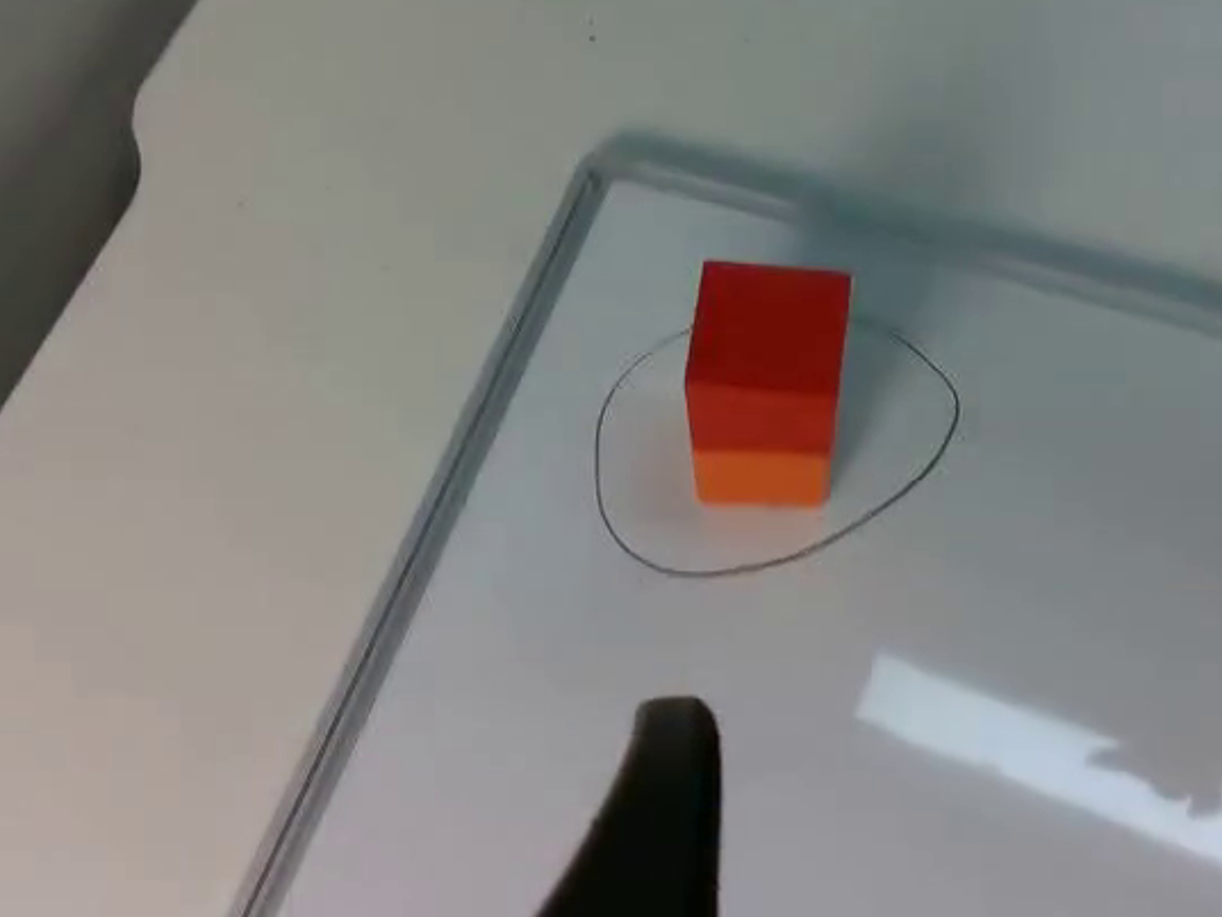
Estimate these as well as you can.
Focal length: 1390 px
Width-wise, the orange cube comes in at 50 mm.
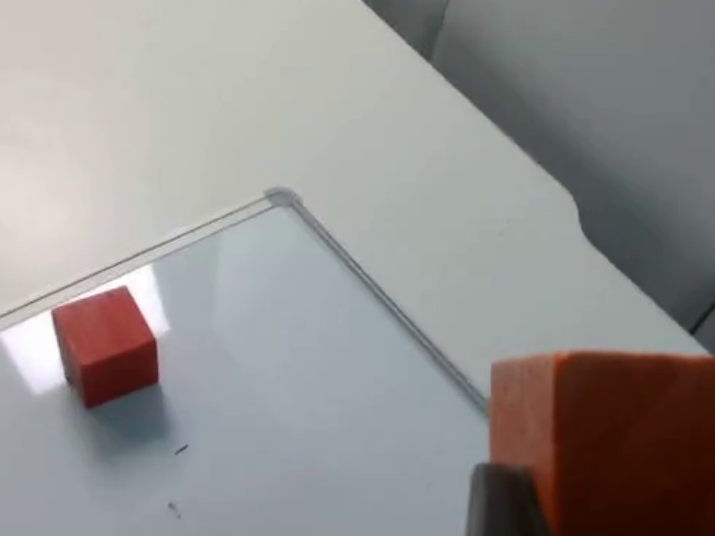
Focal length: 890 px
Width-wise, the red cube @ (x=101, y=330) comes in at 57 mm.
